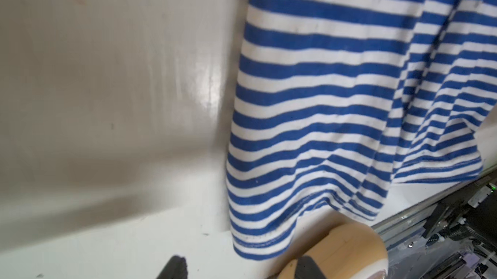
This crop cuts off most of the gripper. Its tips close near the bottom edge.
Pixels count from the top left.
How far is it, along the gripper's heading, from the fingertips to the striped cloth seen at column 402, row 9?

About 1.8 inches along the axis.

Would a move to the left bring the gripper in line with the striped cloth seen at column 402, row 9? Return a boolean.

False

